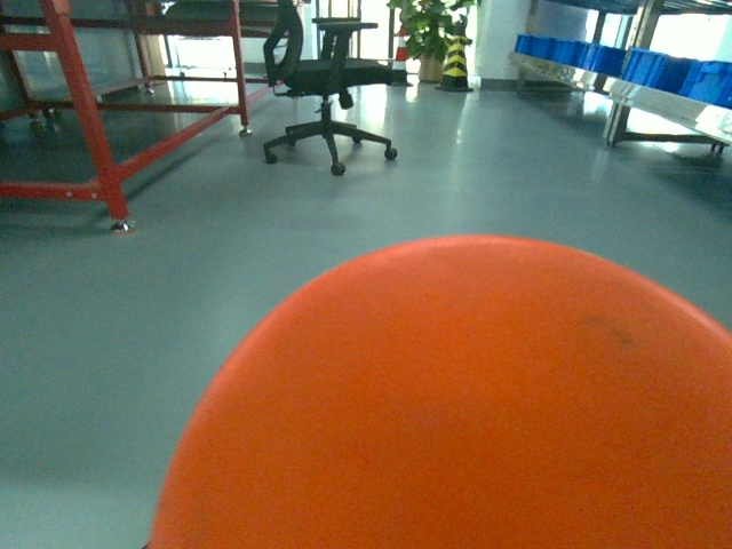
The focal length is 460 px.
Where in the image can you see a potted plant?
[429, 28]

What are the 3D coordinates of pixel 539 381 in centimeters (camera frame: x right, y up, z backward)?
(3.6, -2.1, -10.0)

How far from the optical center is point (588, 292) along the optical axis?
0.115 metres

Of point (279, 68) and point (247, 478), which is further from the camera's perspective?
point (279, 68)

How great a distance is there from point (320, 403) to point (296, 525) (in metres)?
0.023

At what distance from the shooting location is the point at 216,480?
0.297 feet

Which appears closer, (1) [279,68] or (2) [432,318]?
(2) [432,318]

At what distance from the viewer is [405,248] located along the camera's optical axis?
0.418ft

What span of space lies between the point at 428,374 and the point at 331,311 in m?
0.028

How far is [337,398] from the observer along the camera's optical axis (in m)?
0.097

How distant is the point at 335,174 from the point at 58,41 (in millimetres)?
1094

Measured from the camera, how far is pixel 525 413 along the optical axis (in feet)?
0.314

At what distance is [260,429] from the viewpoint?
9.5 cm

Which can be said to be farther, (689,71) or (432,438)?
(689,71)

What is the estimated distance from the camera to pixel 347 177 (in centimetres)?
205.6

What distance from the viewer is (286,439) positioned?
93mm

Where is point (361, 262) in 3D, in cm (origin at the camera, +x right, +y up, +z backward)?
(-0.3, 0.6, -12.6)

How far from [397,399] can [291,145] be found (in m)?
2.571

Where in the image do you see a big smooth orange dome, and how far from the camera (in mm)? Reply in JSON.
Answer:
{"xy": [458, 400], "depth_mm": 97}
